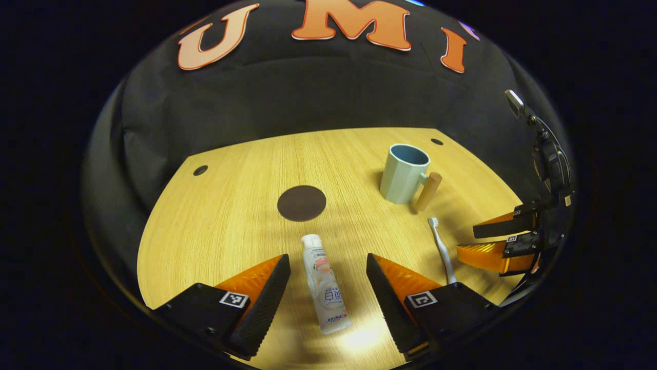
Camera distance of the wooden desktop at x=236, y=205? 27.9 cm
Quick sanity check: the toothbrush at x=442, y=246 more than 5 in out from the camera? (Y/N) Y
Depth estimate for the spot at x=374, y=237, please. 22.9 cm
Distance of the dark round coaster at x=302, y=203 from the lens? 28.4 cm
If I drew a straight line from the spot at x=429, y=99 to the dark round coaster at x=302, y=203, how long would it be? 70.4 cm
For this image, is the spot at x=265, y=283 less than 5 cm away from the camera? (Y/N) N
